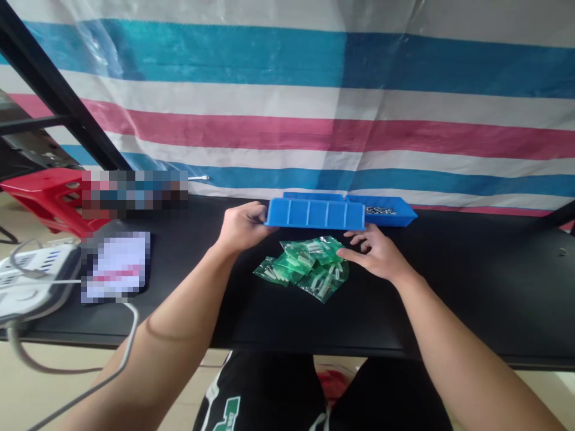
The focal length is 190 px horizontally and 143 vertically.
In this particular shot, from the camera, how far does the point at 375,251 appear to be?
0.929 feet

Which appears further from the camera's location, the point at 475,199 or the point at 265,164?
the point at 475,199

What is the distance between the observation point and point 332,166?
0.43 metres

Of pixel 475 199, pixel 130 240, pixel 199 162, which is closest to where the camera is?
pixel 130 240

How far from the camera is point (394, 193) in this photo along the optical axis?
20.66 inches

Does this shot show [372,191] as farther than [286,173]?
Yes

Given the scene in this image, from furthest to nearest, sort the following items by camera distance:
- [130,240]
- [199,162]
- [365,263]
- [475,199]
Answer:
[475,199]
[199,162]
[130,240]
[365,263]

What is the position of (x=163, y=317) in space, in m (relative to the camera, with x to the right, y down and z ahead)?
(-0.137, 0.151, 0.224)

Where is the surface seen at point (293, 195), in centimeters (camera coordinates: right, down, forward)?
(1.6, -6.8, 48.7)

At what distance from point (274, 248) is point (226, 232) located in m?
0.18

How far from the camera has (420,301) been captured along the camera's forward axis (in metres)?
0.25

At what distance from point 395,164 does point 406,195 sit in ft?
0.51

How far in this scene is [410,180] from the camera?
47.3cm

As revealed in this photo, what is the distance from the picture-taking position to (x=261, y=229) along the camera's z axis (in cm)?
29.0

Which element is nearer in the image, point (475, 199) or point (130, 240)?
point (130, 240)

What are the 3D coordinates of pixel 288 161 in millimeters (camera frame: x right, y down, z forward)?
(2, -157, 418)

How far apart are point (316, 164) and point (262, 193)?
16.4 centimetres

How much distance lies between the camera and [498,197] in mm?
494

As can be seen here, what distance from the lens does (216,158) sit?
16.59 inches

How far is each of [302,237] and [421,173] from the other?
1.175 feet

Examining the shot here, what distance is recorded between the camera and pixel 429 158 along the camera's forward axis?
0.41 meters

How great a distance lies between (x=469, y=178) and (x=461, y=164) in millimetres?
71

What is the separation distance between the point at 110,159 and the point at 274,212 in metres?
0.44
